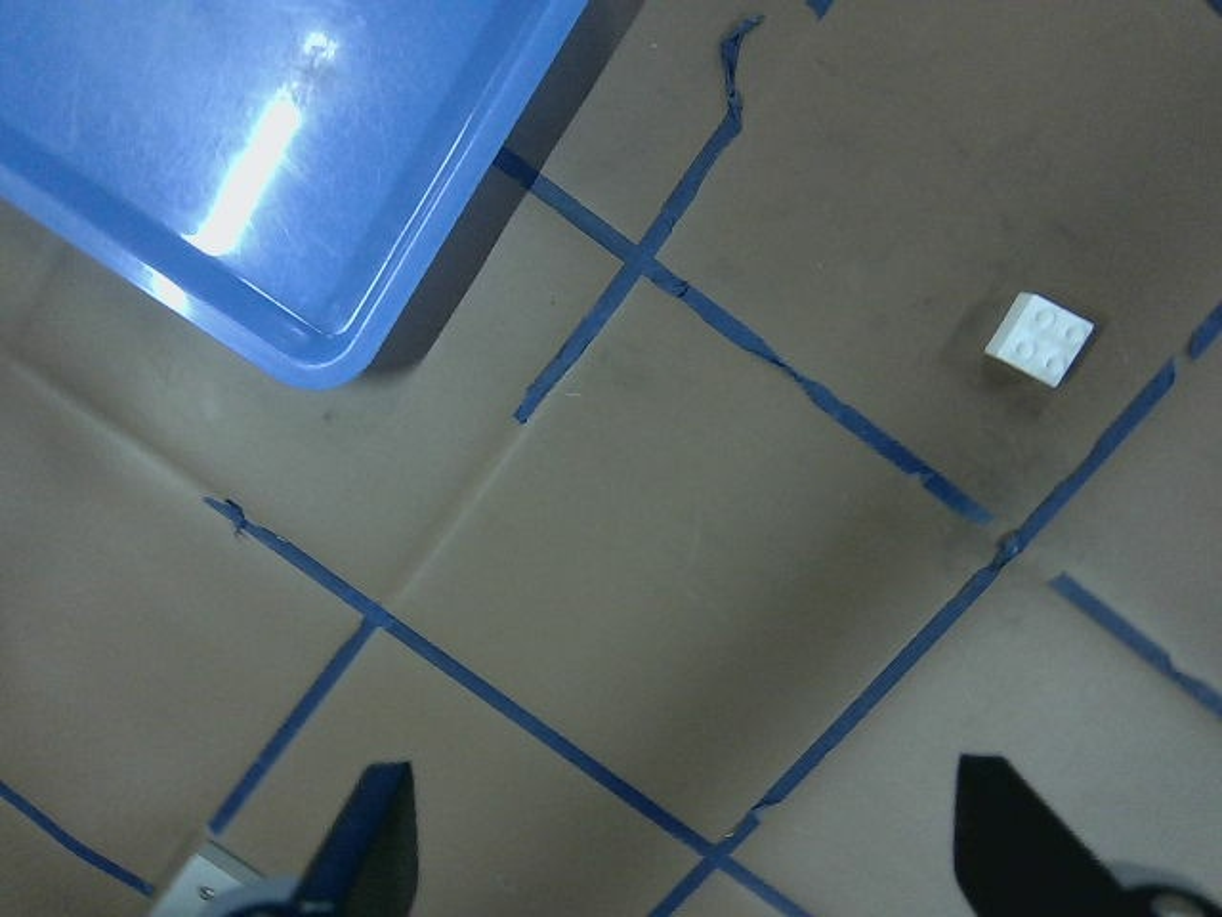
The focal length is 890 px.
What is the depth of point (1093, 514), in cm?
44.2
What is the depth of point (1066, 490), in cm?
44.1
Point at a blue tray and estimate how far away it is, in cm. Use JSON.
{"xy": [273, 163], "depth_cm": 43.6}
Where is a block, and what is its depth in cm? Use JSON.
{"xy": [1041, 335], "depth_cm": 40.5}
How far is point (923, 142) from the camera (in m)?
0.408
